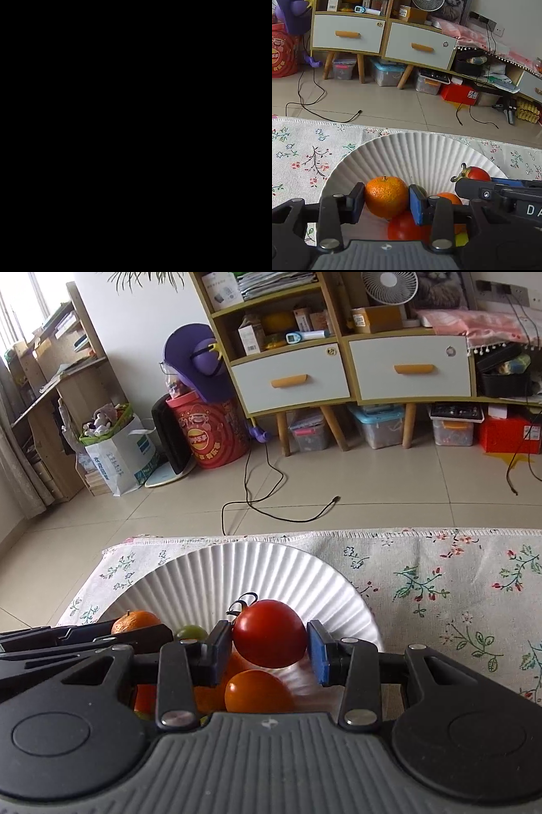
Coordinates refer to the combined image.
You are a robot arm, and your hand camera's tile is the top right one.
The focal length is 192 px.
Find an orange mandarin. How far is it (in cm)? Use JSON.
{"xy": [386, 197], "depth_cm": 13.4}
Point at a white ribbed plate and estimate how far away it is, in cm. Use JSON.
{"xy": [407, 148], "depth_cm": 20.7}
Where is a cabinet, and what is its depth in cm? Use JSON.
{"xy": [379, 35], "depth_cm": 84.2}
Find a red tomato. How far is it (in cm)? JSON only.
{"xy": [405, 228], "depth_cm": 13.6}
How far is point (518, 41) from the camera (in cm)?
103.4
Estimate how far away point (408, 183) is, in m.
0.20
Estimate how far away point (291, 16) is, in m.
0.75
